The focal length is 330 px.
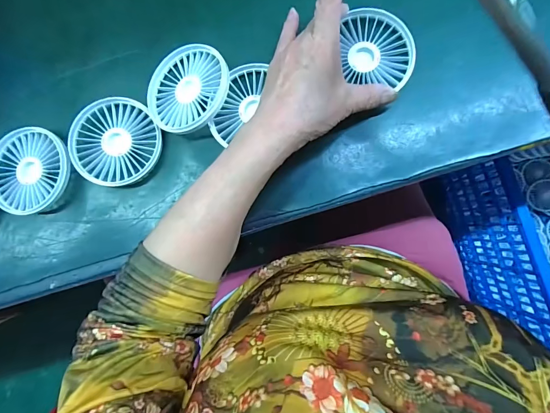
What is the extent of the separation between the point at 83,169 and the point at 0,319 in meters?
1.113

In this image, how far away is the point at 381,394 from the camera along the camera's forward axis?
189mm

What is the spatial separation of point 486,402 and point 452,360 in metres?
0.026

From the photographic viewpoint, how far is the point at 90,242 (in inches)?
13.48

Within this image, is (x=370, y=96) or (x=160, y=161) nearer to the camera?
(x=370, y=96)

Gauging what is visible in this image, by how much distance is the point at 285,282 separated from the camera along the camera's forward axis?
1.176ft

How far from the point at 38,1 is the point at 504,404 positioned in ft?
1.740

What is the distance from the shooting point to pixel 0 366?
1217 mm

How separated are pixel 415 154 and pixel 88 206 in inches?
12.89

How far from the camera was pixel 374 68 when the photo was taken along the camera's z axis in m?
0.301

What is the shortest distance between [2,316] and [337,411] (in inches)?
52.30

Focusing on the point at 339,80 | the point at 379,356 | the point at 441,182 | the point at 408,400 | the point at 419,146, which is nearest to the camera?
the point at 408,400

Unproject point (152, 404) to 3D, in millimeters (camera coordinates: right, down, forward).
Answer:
(-79, 128, 220)

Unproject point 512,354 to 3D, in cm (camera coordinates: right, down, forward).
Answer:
(14.4, 8.9, 20.3)

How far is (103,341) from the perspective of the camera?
0.801 ft

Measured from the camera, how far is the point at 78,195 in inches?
13.50

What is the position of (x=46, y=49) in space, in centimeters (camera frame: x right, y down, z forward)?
(-24.8, -17.0, 35.2)

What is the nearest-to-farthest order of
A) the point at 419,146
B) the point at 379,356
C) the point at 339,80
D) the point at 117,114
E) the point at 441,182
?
the point at 379,356 < the point at 339,80 < the point at 419,146 < the point at 117,114 < the point at 441,182

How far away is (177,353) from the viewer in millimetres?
261

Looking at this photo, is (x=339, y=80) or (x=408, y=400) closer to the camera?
(x=408, y=400)

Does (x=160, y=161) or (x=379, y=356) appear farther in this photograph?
(x=160, y=161)

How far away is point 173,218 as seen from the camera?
0.883ft

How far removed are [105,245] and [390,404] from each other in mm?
290
